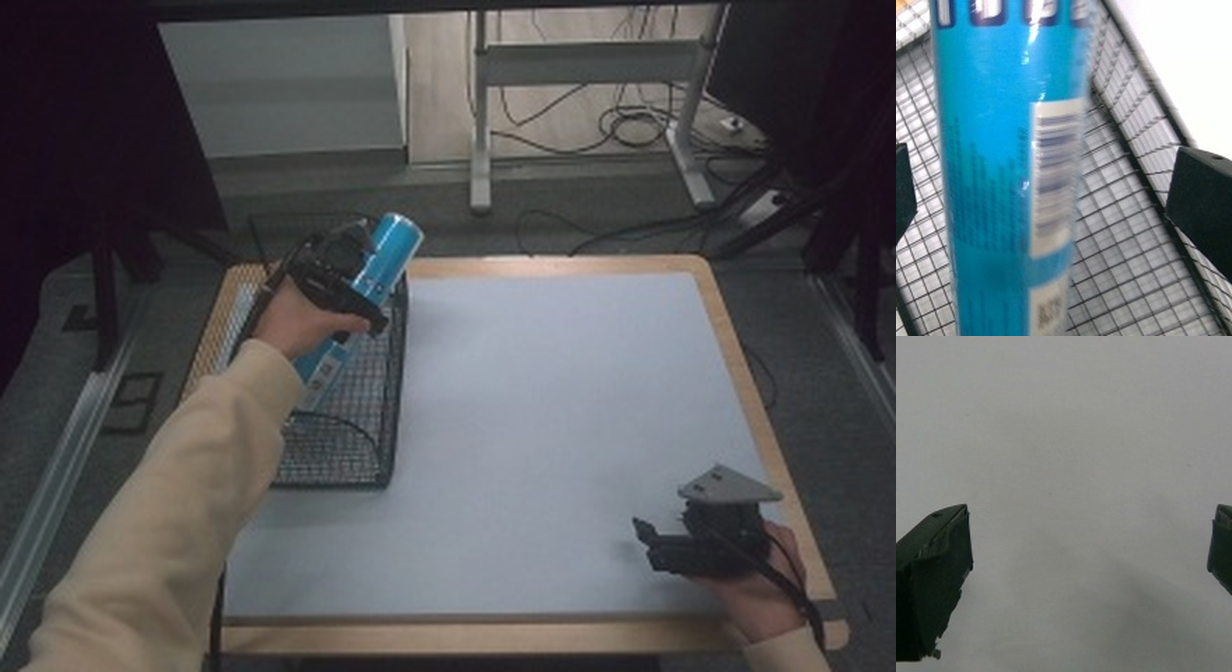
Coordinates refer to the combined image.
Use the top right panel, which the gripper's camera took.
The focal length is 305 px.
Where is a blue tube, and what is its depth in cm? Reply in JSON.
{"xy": [1014, 161], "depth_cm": 10.5}
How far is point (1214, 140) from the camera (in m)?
0.201
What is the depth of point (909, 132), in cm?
24.1
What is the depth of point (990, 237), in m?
0.112
